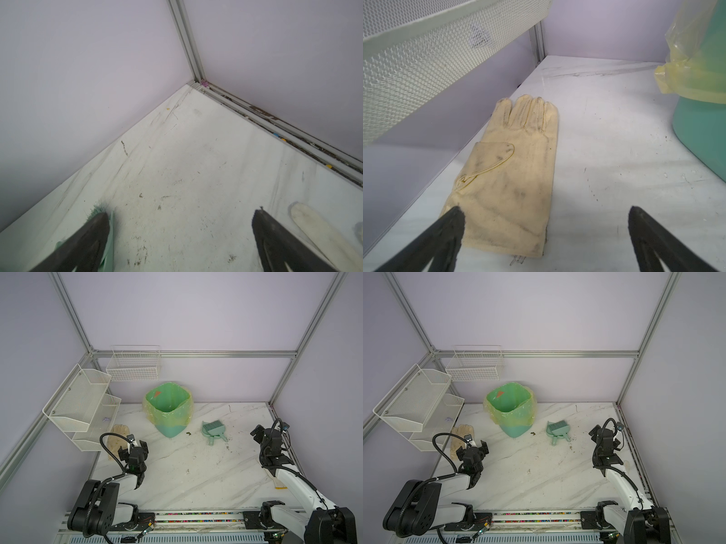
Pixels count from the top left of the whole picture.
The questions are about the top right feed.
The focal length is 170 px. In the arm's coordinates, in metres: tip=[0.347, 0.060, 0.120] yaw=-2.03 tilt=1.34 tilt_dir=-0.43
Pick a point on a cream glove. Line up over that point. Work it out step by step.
Cream glove: at (514, 161)
Spot straight below the gripper: (560, 264)
Error right in the picture ≈ -0.058 m
Error up in the picture ≈ 0.113 m
Picture right, in the arm's axes = (cos(yaw), sin(yaw)) = (cos(-2.03), sin(-2.03)) = (-0.443, -0.896)
Picture up, in the arm's axes = (-sin(yaw), cos(yaw)) = (0.896, -0.443)
Move = error right × picture right + error up × picture up = -0.058 × (-0.443, -0.896) + 0.113 × (0.896, -0.443) = (0.127, 0.002) m
New position = tip + move = (0.347, 0.060) + (0.127, 0.002) = (0.474, 0.062) m
Length of the move = √(0.127² + 0.002²) = 0.127 m
Lined up already (within 0.02 m)? 0.127 ≥ 0.02, so no
